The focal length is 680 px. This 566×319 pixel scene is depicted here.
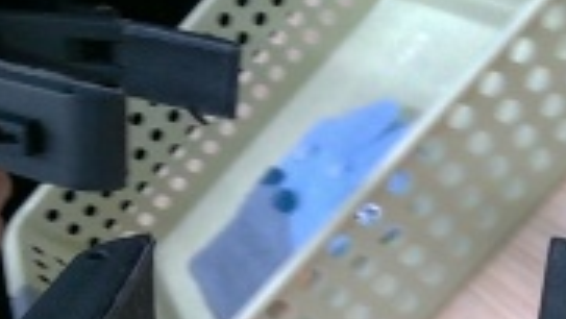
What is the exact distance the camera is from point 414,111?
355 mm

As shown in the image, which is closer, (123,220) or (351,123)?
(351,123)

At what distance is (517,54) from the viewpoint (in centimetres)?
23.7

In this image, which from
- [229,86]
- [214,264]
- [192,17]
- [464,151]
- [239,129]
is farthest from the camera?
[239,129]

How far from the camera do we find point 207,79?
21.9 cm

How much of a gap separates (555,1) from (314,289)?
12.4 cm

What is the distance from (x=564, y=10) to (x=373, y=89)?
0.524ft

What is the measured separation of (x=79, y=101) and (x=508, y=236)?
18.6cm

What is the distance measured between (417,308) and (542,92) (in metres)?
0.093

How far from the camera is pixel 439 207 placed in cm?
24.6

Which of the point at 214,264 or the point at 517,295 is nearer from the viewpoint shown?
the point at 517,295

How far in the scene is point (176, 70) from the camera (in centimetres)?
22.2

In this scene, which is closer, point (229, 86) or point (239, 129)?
point (229, 86)

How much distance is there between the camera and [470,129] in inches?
9.29

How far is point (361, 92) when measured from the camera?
39.4 cm

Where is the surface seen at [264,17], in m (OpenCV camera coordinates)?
(-0.011, -0.083, 0.412)

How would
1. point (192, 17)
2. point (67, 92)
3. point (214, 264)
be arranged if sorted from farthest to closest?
point (192, 17) → point (214, 264) → point (67, 92)

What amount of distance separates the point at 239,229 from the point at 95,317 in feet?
0.879

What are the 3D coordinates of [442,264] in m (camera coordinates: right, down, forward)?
(0.062, 0.041, 0.260)

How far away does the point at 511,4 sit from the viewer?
35.0 cm

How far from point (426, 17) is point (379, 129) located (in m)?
0.091

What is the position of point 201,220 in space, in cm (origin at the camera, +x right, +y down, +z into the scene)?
(-5.0, 3.8, 41.8)

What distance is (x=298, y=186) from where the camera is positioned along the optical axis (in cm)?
33.9
